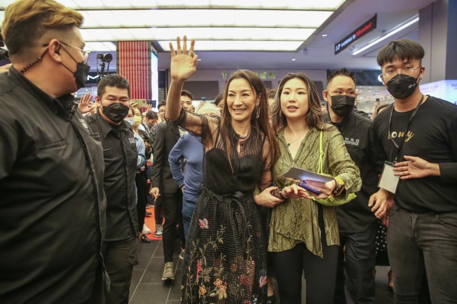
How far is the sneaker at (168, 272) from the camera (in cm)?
295.7
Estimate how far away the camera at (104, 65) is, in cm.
355.7
